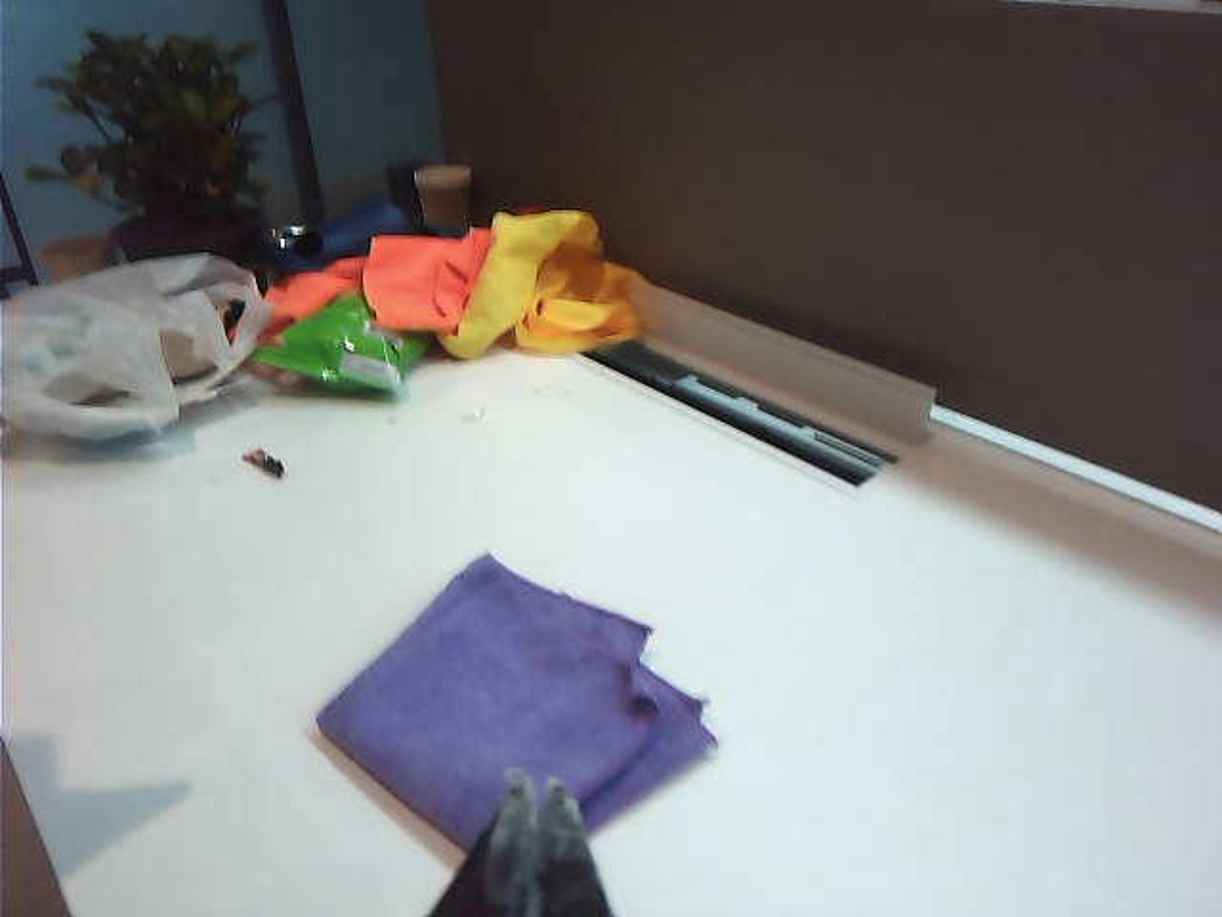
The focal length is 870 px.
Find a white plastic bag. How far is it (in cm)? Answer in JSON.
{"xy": [117, 342], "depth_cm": 70.7}
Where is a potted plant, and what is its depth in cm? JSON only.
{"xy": [165, 144], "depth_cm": 84.0}
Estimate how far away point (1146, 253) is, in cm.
58.1
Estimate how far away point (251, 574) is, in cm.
60.1
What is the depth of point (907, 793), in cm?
45.4
